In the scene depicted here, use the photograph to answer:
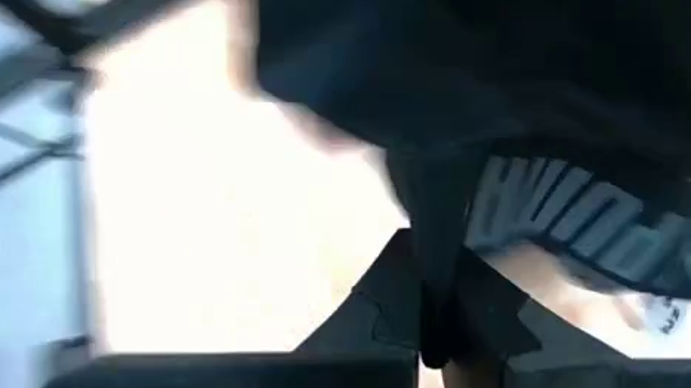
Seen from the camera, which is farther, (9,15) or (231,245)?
(9,15)

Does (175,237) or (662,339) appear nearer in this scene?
(662,339)

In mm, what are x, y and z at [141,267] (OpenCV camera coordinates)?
(-179, 64, 437)

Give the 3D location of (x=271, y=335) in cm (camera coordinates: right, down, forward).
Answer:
(-5.3, 10.4, 36.1)

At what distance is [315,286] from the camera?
0.364 m

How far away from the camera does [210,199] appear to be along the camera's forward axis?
43.5 centimetres

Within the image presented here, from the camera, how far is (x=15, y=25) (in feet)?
1.814

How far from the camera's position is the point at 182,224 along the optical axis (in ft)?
1.435

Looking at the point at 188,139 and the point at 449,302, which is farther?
the point at 188,139

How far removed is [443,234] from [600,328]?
0.846ft

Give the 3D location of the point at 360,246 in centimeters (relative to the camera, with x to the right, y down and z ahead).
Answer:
(1.2, 3.9, 36.4)

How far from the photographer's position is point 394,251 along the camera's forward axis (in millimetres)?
93

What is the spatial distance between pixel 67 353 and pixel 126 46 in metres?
0.348

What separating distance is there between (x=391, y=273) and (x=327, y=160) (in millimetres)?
327

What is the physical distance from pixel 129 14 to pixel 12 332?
1.359 metres

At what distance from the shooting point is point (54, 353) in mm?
405

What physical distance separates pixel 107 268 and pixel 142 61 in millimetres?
242

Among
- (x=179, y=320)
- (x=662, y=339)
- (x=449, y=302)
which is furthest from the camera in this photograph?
(x=179, y=320)

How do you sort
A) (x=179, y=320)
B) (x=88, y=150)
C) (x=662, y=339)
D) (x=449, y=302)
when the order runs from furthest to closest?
(x=88, y=150), (x=179, y=320), (x=662, y=339), (x=449, y=302)

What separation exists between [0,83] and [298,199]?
469mm

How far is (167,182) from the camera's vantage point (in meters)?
0.463

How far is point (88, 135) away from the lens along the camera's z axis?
1.754 ft

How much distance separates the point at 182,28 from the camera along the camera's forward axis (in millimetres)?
551
